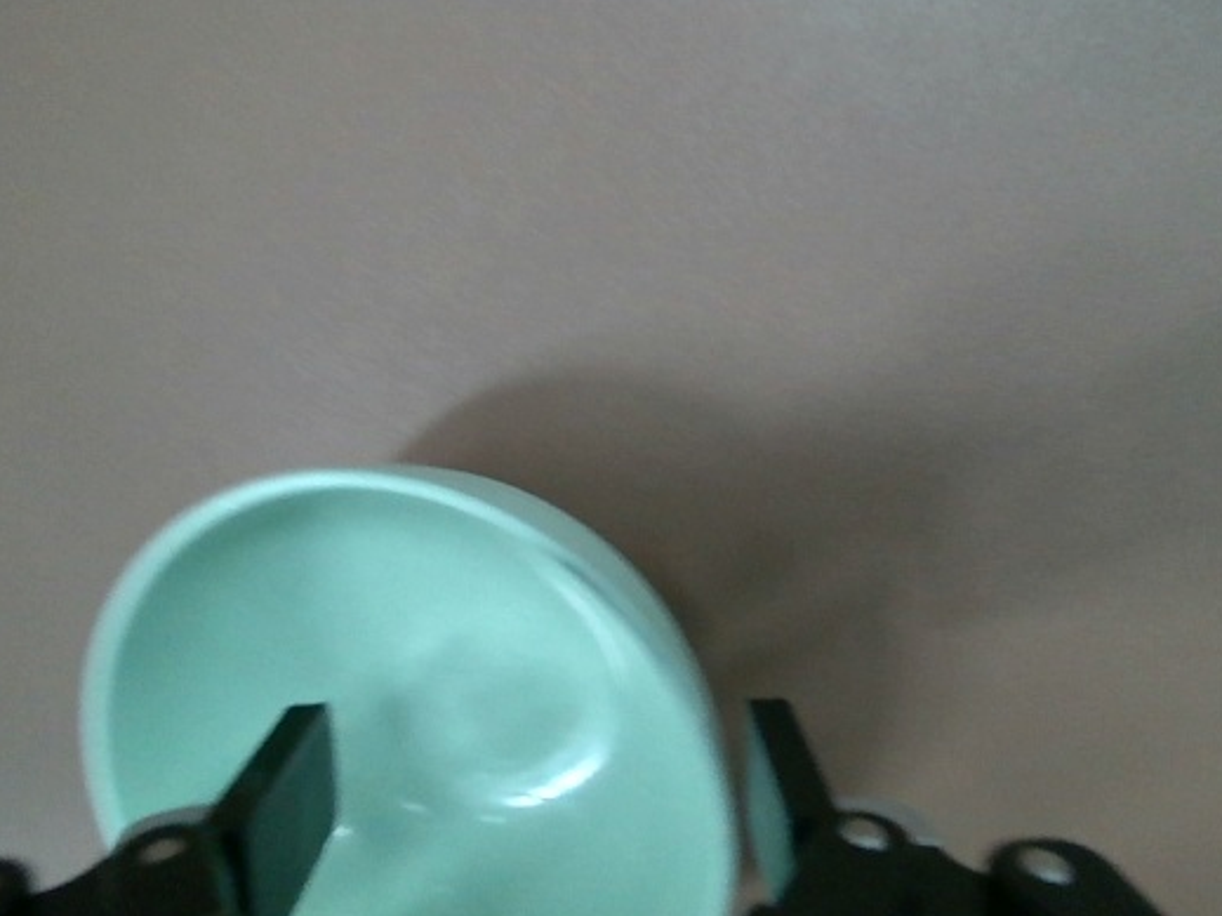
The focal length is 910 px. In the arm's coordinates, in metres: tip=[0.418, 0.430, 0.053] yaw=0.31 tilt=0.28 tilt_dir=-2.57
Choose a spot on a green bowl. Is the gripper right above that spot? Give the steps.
Green bowl: at (535, 806)
Spot straight below the gripper: (593, 643)
Error right in the image ≈ -0.013 m
Error up in the image ≈ -0.040 m
Image right, in the arm's axes = (cos(yaw), sin(yaw)) = (cos(0.31), sin(0.31)) = (0.952, 0.305)
Image up, in the arm's axes = (-sin(yaw), cos(yaw)) = (-0.305, 0.952)
Move = error right × image right + error up × image up = -0.013 × (0.952, 0.305) + (-0.040) × (-0.305, 0.952) = (0.000, -0.042) m
Goal = tip + move = (0.418, 0.430) + (0.000, -0.042) = (0.418, 0.388) m
Length of the move = √(0.000² + (-0.042)²) = 0.042 m
Lined up (within 0.02 m)? 0.042 ≥ 0.02, so no
